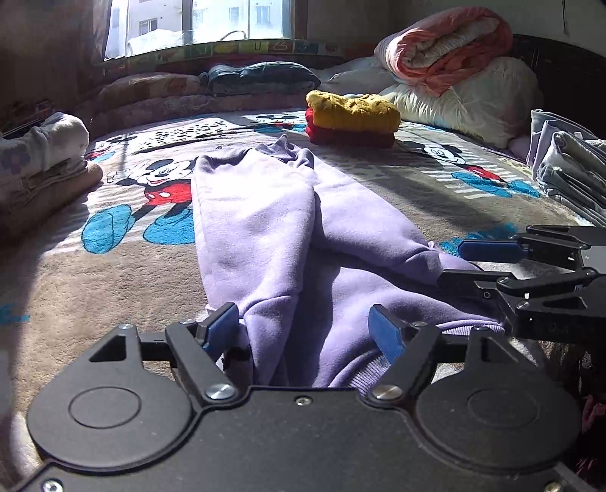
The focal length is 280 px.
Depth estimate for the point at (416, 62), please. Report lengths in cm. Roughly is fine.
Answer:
Approximately 87 cm.
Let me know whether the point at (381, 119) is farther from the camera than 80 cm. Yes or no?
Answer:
No.
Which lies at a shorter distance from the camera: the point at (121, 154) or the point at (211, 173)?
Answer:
The point at (211, 173).
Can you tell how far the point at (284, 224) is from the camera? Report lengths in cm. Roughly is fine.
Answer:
Approximately 23 cm.
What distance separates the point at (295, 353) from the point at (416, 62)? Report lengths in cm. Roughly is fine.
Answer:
Approximately 113 cm.
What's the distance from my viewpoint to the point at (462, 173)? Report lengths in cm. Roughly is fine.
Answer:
Approximately 49 cm.
